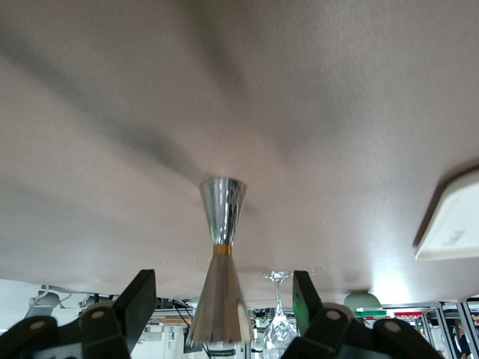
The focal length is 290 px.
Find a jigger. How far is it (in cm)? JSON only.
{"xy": [221, 262], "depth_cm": 21.4}
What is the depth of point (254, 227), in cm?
34.3
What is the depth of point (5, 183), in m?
0.232
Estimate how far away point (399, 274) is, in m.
0.691
